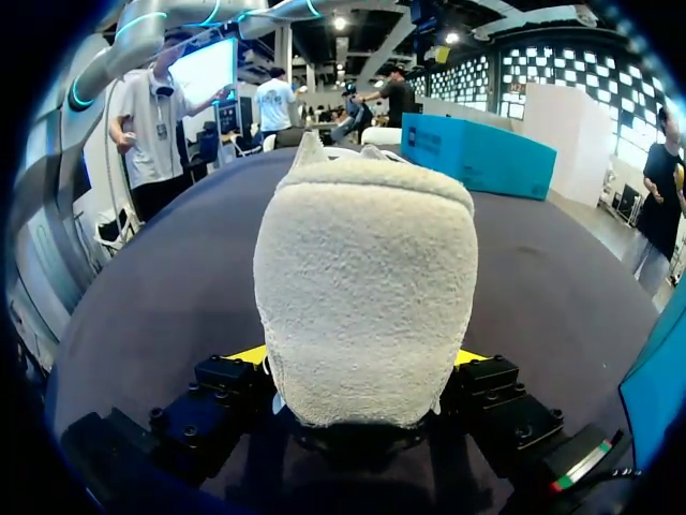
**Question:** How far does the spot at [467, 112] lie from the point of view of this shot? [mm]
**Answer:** 4776 millimeters

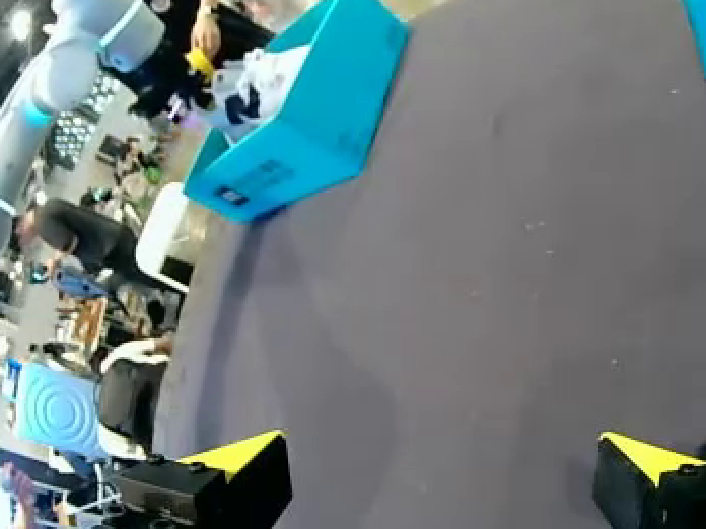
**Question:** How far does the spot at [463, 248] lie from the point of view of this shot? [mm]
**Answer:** 365 millimeters

